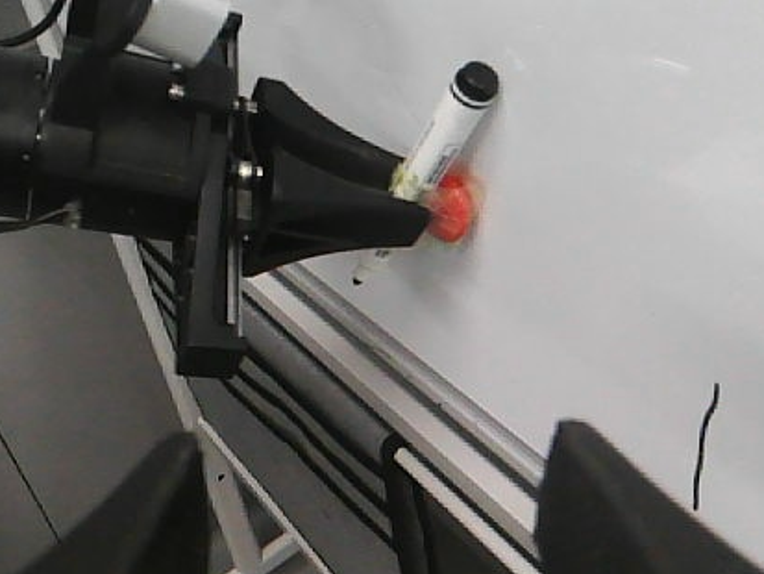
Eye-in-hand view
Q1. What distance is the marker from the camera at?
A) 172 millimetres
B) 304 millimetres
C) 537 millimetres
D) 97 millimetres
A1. B) 304 millimetres

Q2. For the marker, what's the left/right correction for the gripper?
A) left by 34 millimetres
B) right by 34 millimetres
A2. B) right by 34 millimetres

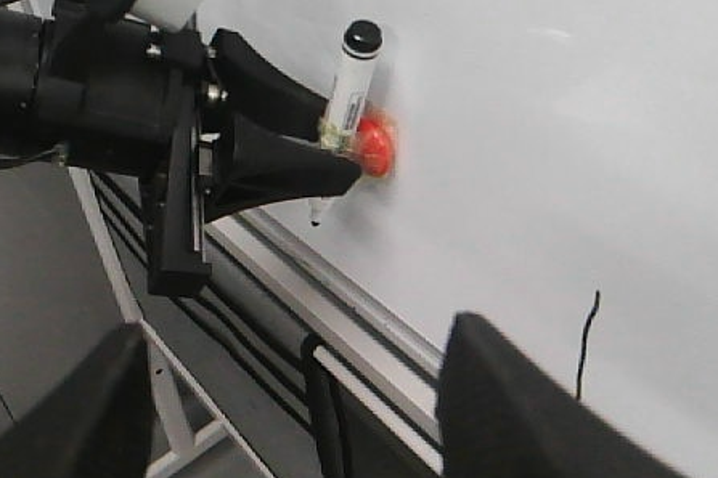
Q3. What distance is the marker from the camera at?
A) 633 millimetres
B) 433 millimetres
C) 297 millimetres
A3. C) 297 millimetres

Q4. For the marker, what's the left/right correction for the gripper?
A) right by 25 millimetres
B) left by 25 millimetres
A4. A) right by 25 millimetres

